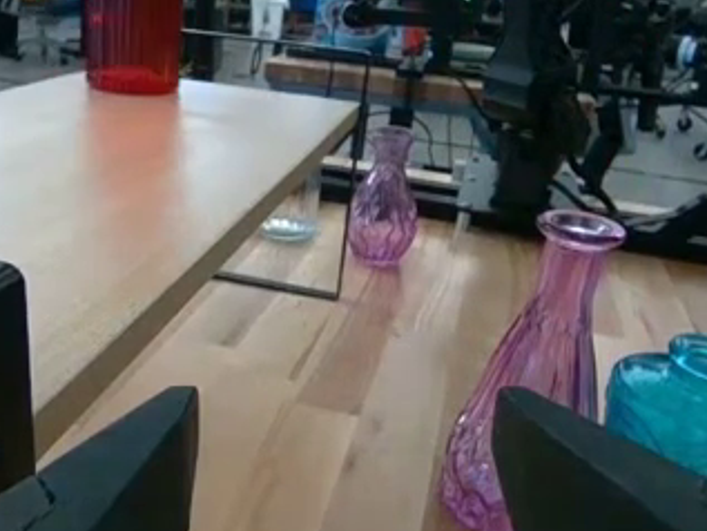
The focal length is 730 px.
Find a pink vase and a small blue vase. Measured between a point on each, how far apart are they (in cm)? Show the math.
Pink vase: pixel (540, 362), depth ≈ 30.0 cm
Small blue vase: pixel (690, 409), depth ≈ 28.8 cm
Offset in the image plane ≈ 5.9 cm
Depth offset = 30.0 - 28.8 = 1.2 cm
Total distance = sqrt(offset in the image plane^2 + depth offset^2) = sqrt(5.9^2 + 1.2^2) = 6.0 cm
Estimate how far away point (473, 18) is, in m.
1.791
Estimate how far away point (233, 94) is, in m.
0.480
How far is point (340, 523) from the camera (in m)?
0.330
